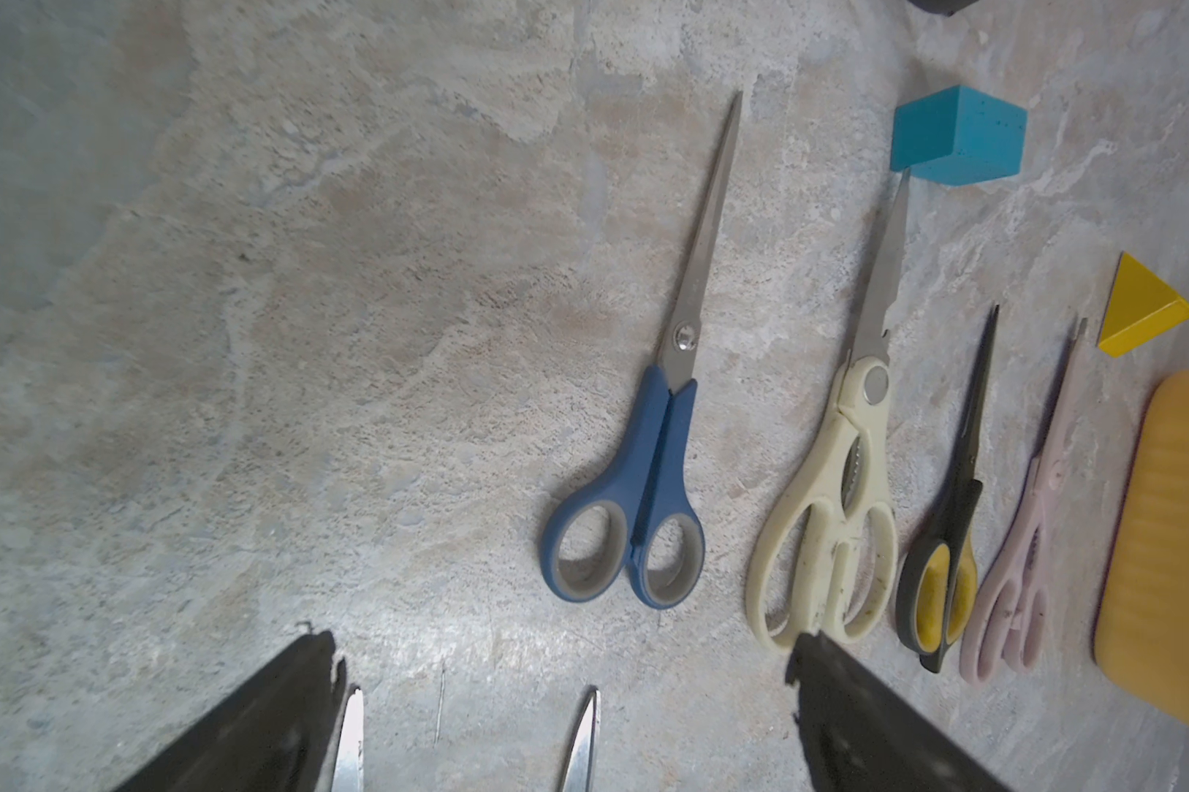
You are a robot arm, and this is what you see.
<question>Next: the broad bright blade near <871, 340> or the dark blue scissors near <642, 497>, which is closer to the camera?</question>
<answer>dark blue scissors</answer>
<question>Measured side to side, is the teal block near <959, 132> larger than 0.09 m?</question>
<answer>nope</answer>
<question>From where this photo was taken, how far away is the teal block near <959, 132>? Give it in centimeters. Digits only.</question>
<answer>18.8</answer>
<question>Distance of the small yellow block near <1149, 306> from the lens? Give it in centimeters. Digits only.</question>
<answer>29.5</answer>
